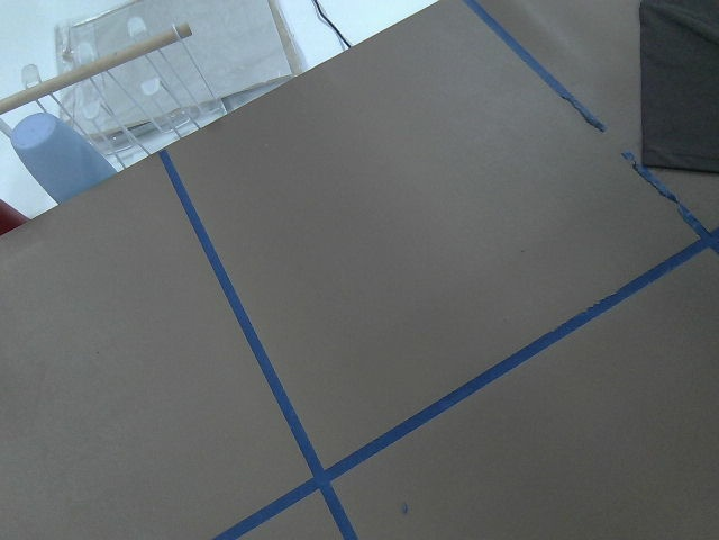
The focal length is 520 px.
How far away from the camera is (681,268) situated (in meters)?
0.46

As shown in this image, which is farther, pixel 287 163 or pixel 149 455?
pixel 287 163

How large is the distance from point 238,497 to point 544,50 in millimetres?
548

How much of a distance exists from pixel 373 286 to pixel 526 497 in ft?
0.72

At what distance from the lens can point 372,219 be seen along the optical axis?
0.52 metres

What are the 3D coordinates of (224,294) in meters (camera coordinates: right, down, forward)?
(-0.133, 0.021, 0.512)

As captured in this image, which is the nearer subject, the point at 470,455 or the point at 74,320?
the point at 470,455

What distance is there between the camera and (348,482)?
42.9cm

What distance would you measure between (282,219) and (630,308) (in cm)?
33.6

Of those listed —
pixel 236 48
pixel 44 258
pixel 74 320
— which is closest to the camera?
pixel 74 320

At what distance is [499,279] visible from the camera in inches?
18.88

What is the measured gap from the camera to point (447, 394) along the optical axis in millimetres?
446

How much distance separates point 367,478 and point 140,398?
0.727ft

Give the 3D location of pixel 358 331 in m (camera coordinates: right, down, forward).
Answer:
(-0.001, 0.053, 0.478)

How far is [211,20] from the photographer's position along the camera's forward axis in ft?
2.58

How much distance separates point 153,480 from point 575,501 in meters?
0.35

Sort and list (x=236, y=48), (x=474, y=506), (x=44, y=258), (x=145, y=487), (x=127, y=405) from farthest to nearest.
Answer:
(x=236, y=48), (x=44, y=258), (x=127, y=405), (x=145, y=487), (x=474, y=506)

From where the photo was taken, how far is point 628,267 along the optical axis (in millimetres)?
467

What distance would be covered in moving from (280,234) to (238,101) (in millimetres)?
285

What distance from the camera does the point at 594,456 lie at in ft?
1.35

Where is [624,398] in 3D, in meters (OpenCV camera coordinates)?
(0.215, 0.102, 0.425)

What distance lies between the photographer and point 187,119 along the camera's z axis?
712 mm
